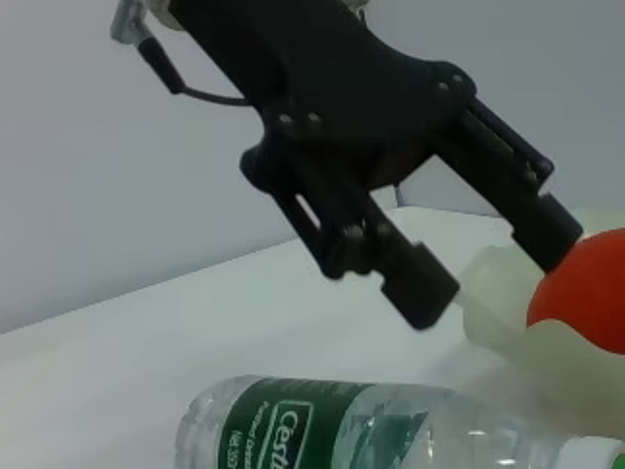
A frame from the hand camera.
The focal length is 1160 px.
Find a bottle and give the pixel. column 386, row 468
